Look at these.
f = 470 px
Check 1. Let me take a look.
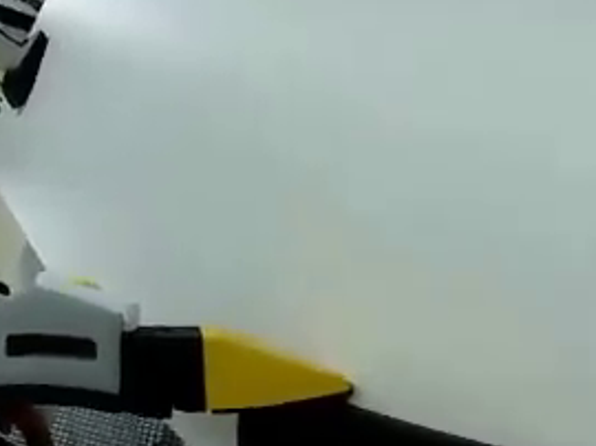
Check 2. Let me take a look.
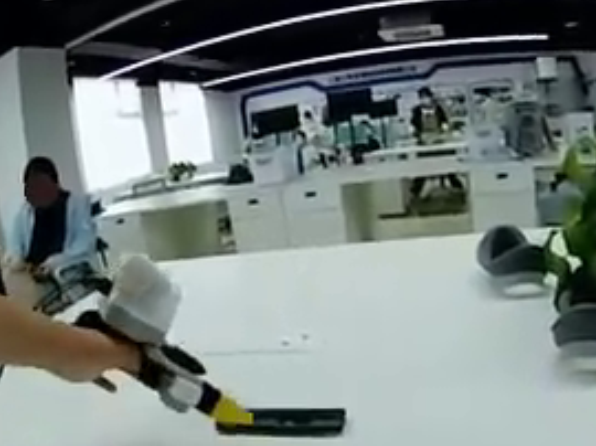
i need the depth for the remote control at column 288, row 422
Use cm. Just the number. 49.2
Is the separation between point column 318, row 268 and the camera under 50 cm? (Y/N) N
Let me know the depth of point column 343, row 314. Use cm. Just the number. 82.0
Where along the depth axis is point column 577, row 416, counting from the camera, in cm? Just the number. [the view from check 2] 40.5
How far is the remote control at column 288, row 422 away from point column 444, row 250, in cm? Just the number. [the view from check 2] 75.9
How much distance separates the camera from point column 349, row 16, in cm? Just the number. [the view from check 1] 17.9
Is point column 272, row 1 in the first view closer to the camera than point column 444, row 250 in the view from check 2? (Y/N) Y
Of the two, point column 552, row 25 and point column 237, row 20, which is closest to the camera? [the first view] point column 552, row 25
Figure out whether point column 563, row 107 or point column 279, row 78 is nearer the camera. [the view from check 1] point column 563, row 107
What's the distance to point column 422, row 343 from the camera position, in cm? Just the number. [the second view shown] 65.2
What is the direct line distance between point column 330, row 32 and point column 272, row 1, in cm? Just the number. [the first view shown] 5.2
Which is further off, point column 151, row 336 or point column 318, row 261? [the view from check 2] point column 318, row 261
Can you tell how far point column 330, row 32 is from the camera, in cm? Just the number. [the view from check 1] 18.4
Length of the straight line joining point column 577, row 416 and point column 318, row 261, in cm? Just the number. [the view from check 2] 85.2
